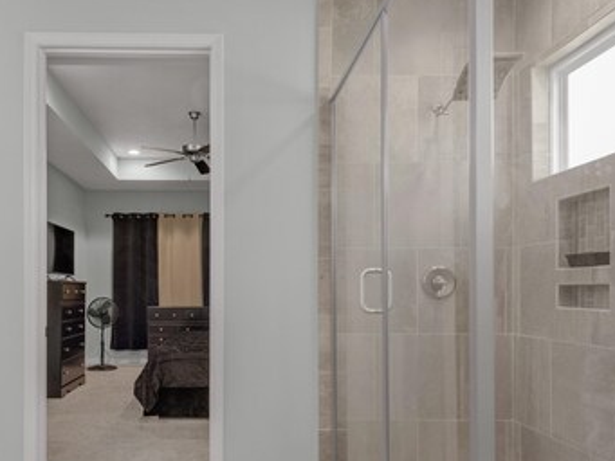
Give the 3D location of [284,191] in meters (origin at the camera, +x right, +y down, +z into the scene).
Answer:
(-0.13, -0.19, 2.70)

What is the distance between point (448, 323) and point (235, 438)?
1546 mm

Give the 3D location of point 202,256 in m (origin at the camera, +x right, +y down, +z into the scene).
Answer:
(-1.55, 0.39, 7.60)

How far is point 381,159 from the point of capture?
1.97m

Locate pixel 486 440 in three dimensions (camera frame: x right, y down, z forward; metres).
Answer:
(0.36, 0.44, 1.12)

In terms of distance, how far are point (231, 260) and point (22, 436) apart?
136 centimetres

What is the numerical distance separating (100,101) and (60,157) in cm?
120

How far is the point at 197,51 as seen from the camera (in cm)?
272

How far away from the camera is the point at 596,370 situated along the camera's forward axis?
1238 millimetres

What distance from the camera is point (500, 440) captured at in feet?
3.71

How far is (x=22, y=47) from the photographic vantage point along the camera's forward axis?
2553mm

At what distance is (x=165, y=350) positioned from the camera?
4.45 m

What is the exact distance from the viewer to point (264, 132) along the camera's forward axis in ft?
8.88

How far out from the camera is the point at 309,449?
255 centimetres

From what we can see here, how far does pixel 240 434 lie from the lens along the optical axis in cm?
251

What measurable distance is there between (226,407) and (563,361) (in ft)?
5.57

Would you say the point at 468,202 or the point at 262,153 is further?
the point at 262,153

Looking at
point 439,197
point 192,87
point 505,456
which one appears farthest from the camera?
point 192,87

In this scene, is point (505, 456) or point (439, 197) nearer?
point (505, 456)

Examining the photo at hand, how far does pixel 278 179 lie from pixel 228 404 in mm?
1154

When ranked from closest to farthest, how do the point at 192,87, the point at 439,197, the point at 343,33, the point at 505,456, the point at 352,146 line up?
the point at 505,456, the point at 439,197, the point at 352,146, the point at 343,33, the point at 192,87

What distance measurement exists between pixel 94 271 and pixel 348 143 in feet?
20.0

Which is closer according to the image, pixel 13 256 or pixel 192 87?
pixel 13 256
